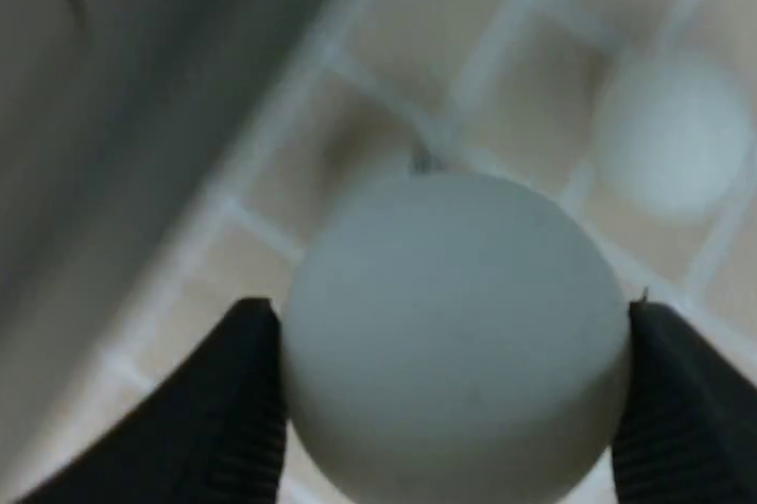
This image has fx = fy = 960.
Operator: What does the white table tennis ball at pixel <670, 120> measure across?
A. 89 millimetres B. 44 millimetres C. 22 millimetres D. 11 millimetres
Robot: B
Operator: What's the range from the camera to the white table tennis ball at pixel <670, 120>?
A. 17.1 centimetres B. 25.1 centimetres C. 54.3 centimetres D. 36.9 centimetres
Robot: B
